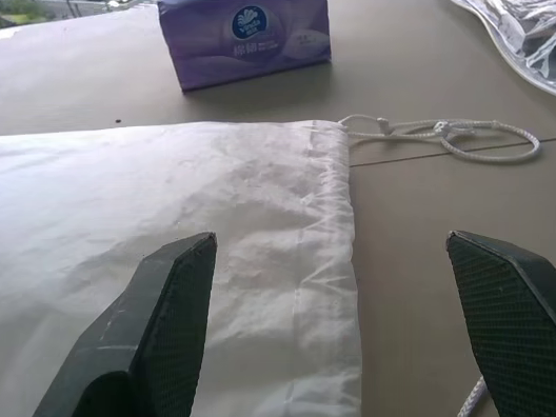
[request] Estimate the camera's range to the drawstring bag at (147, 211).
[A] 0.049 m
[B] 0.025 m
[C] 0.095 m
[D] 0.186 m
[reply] [D] 0.186 m
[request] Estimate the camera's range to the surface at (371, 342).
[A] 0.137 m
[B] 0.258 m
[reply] [A] 0.137 m
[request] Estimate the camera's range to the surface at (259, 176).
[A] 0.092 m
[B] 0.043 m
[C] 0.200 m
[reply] [C] 0.200 m
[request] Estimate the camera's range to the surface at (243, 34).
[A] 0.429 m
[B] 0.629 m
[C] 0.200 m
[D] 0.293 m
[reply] [D] 0.293 m
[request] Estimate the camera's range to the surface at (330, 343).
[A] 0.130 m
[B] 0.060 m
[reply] [A] 0.130 m
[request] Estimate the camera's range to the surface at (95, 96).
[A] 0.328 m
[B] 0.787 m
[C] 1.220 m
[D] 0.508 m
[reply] [A] 0.328 m
